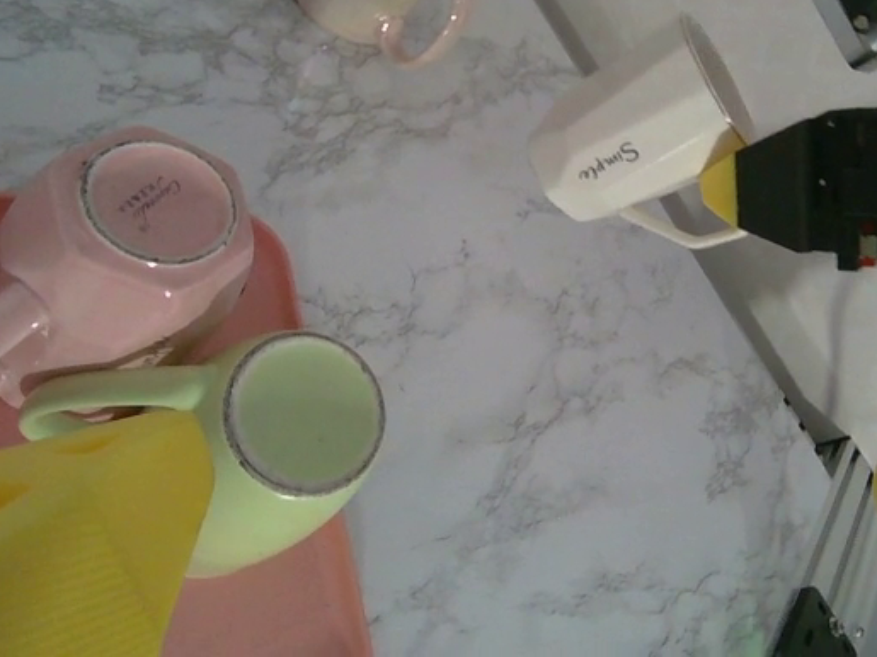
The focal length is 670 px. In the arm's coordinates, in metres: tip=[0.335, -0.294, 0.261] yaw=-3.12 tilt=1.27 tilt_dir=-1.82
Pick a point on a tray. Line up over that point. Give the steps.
Tray: at (292, 605)
Going straight down, the gripper lands at: (122, 630)
Offset right in the picture ≈ 0.061 m
Offset up in the picture ≈ 0.016 m
Picture right, in the arm's axes = (cos(yaw), sin(yaw)) = (cos(-3.12), sin(-3.12)) = (-1.000, -0.022)
Picture up, in the arm's axes = (-sin(yaw), cos(yaw)) = (0.022, -1.000)
Move = offset right · picture right + offset up · picture up = 0.061 · (-1.000, -0.022) + 0.016 · (0.022, -1.000) = (-0.061, -0.017) m
New position = tip + move = (0.335, -0.294) + (-0.061, -0.017) = (0.274, -0.311) m
Distance to move = √((-0.061)² + (-0.017)²) = 0.063 m
Lined up before moving (within 0.02 m)? 0.063 ≥ 0.02, so no
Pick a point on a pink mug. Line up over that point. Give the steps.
Pink mug: at (125, 244)
Going straight down, the gripper lands at: (122, 630)
Offset right in the picture ≈ -0.057 m
Offset up in the picture ≈ 0.087 m
Picture right, in the arm's axes = (cos(yaw), sin(yaw)) = (cos(-3.12), sin(-3.12)) = (-1.000, -0.022)
Picture up, in the arm's axes = (-sin(yaw), cos(yaw)) = (0.022, -1.000)
Move = offset right · picture right + offset up · picture up = -0.057 · (-1.000, -0.022) + 0.087 · (0.022, -1.000) = (0.059, -0.086) m
New position = tip + move = (0.335, -0.294) + (0.059, -0.086) = (0.394, -0.380) m
Distance to move = √(0.059² + (-0.086)²) = 0.104 m
Lined up before moving (within 0.02 m)? 0.104 ≥ 0.02, so no
